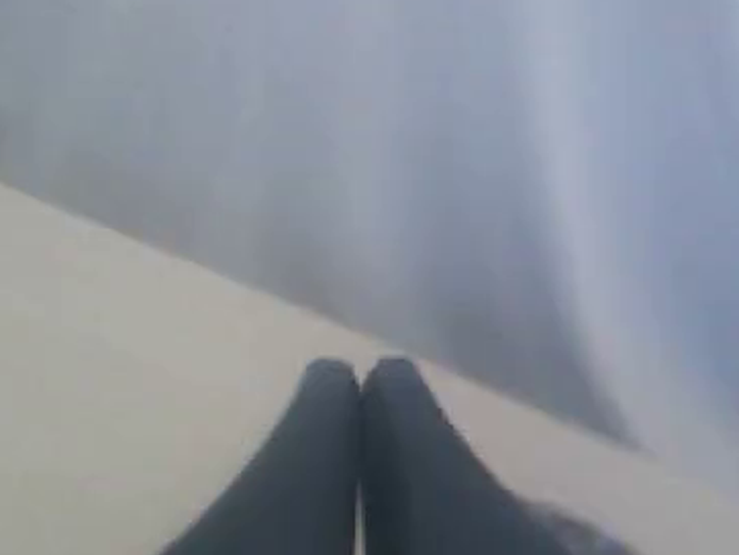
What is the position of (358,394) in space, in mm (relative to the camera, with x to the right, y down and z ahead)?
(-1, 12, 104)

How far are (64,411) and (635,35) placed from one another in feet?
2.04

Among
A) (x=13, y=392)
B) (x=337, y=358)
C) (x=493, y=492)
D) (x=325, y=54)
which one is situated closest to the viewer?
(x=493, y=492)

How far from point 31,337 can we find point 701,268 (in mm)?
691

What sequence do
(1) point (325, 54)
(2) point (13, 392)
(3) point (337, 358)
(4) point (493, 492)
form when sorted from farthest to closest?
1. (1) point (325, 54)
2. (3) point (337, 358)
3. (2) point (13, 392)
4. (4) point (493, 492)

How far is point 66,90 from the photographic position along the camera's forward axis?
88.9cm

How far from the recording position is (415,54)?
0.89 metres

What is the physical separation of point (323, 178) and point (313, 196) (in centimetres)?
2.1

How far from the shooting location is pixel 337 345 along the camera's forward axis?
69.0 centimetres

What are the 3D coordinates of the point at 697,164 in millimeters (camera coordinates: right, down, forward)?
(309, -107, 944)

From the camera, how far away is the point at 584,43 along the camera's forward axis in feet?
2.91

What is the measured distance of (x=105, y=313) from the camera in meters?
0.58

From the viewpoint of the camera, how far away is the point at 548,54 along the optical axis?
89.1 cm

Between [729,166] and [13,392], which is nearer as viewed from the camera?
[13,392]

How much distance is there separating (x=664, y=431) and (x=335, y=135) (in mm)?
474

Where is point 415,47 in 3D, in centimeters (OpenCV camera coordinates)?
(4.1, -20.5, 88.4)

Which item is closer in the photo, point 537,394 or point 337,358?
point 337,358

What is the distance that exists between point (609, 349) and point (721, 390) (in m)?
0.14

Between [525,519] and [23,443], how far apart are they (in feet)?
1.36

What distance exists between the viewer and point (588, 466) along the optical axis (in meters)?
0.76

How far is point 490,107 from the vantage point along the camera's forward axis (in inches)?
35.78

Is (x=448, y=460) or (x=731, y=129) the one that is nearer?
(x=448, y=460)

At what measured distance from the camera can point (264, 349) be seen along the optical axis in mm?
634
